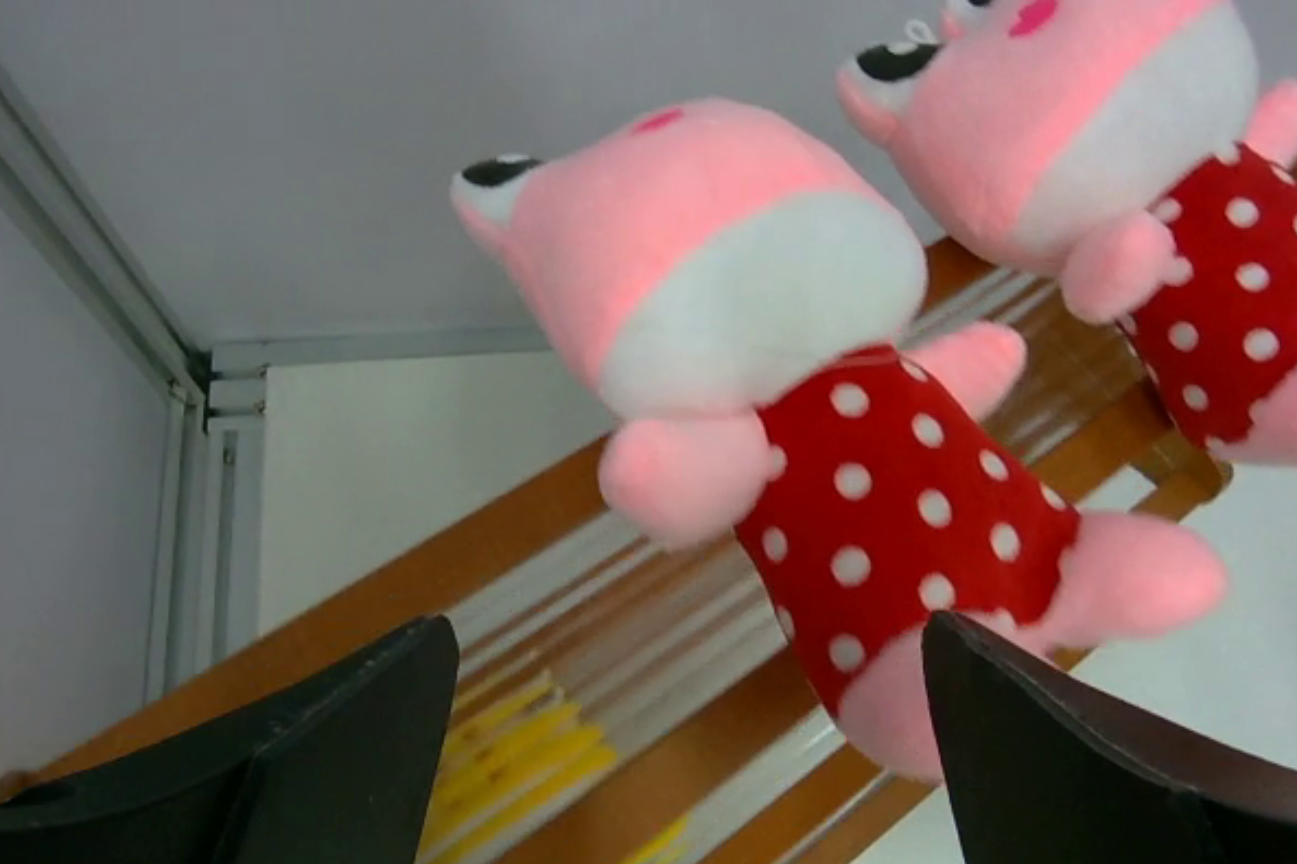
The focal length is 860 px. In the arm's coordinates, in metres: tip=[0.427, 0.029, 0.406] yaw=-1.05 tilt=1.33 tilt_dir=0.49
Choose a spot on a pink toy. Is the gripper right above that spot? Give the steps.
Pink toy: at (709, 267)
Going straight down, the gripper lands at: (652, 746)
Error right in the picture: about 0.005 m
Error up in the picture: about 0.085 m
Picture right, in the arm's axes = (cos(yaw), sin(yaw)) = (cos(-1.05), sin(-1.05)) = (0.498, -0.867)
Picture up, in the arm's axes = (-sin(yaw), cos(yaw)) = (0.867, 0.498)
Move = error right * picture right + error up * picture up = 0.005 * (0.498, -0.867) + 0.085 * (0.867, 0.498) = (0.076, 0.038) m
New position = tip + move = (0.427, 0.029) + (0.076, 0.038) = (0.503, 0.067) m
Distance to move = sqrt(0.076^2 + 0.038^2) = 0.085 m
Lined up (within 0.02 m)? 0.085 >= 0.02, so no
